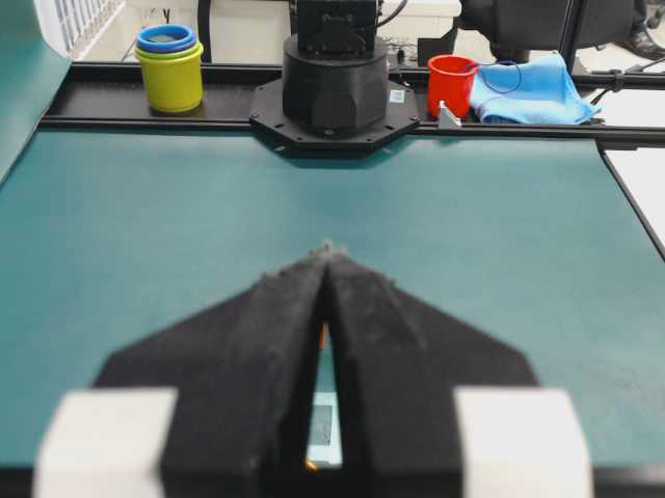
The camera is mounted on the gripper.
How much distance separates the camera from the spot at pixel [191, 122] in inches? Number only.
=> 32.4
What's the camera's distance to the red cup at [449, 84] in inches? Number only.
=> 31.8
How far off is the spot at pixel [234, 42] from whoever took this picture in inches? Number only.
=> 76.7
Work out how far the spot at pixel [159, 148] is from the camera's viewpoint. (in inches) Number only.
=> 31.4
I want the one farther from the camera, the spot at pixel [224, 34] or the spot at pixel [80, 74].
=> spot at pixel [224, 34]
depth from camera for the spot at pixel [197, 165]
(in inches) Number only.
=> 30.1
